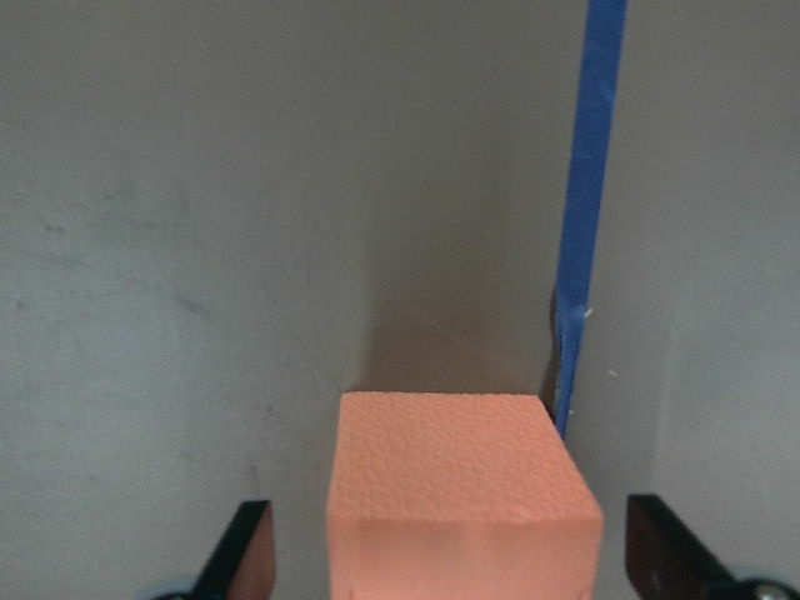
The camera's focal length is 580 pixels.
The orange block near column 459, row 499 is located 1.4in from the end effector's fingertips.
